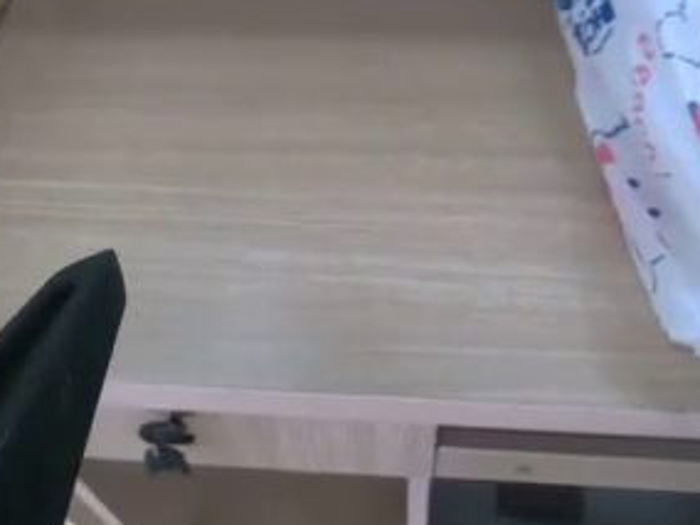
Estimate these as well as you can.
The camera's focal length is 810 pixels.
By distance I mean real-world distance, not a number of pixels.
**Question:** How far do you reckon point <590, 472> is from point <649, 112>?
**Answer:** 212 millimetres.

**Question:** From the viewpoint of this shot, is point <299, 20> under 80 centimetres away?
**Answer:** Yes.

